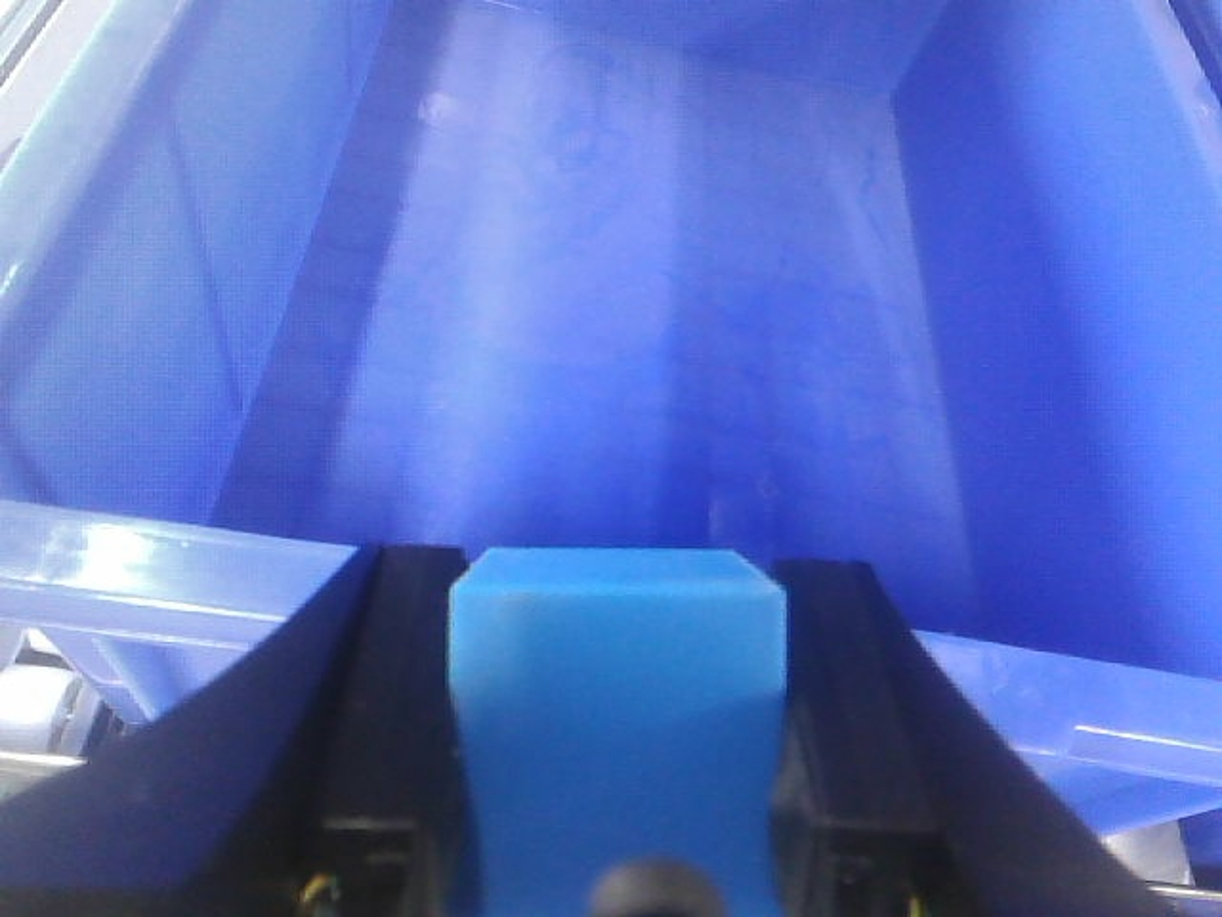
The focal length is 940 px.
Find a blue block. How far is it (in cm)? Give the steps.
Pixel: (617, 677)
Edges: (616, 551), (616, 864)
Span in pixels = 864 - 551 = 313 px
Physical span: about 3.1 cm
Distance = focal length * physical span / span in pixels = 940 * 3.1 / 313 = 9.3 cm
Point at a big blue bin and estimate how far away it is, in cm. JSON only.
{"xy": [812, 277], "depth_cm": 48.1}
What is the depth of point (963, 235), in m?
0.460
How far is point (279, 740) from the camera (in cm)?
7.4
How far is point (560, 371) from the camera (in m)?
0.415
